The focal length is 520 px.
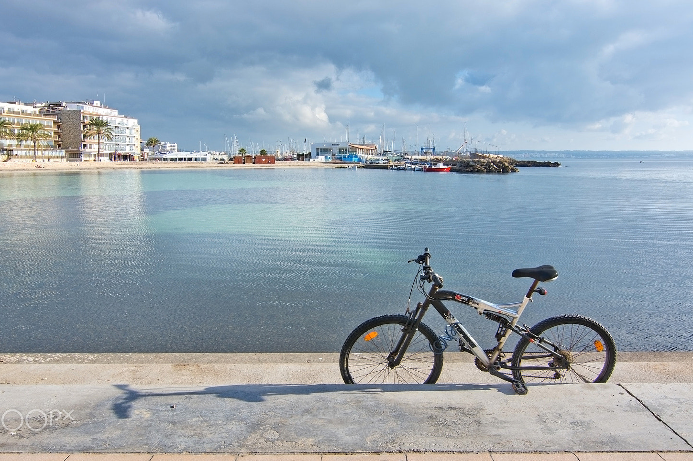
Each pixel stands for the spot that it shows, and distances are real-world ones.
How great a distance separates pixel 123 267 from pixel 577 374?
13.5 meters

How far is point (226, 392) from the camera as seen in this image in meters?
5.04

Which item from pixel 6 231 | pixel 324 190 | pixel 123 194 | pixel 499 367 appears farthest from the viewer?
pixel 324 190

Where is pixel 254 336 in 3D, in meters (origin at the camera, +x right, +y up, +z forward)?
(-1.66, -1.90, 9.25)

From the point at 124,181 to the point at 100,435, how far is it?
72.0 metres

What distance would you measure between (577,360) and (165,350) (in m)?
6.17

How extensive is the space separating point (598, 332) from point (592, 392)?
2.79 feet

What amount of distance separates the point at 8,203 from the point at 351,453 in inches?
1599

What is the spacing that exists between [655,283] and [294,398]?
1282 centimetres

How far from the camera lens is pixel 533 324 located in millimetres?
9883

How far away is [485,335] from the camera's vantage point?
9294mm

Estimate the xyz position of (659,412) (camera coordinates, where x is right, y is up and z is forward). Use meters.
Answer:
(2.73, -1.59, 4.56)

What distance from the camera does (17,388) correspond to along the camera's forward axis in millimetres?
5114

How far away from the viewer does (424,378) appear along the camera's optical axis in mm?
6188

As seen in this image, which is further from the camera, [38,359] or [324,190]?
[324,190]

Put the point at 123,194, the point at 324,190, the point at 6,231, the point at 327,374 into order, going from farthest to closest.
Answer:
the point at 324,190, the point at 123,194, the point at 6,231, the point at 327,374

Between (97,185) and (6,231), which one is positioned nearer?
(6,231)

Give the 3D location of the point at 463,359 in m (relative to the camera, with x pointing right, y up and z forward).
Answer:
(1.69, -1.86, 7.53)

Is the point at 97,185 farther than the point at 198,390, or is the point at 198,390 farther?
the point at 97,185

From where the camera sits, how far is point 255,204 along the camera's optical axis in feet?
131

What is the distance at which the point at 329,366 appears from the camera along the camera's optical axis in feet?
22.4

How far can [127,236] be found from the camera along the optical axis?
884 inches

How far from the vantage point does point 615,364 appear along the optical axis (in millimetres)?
6140
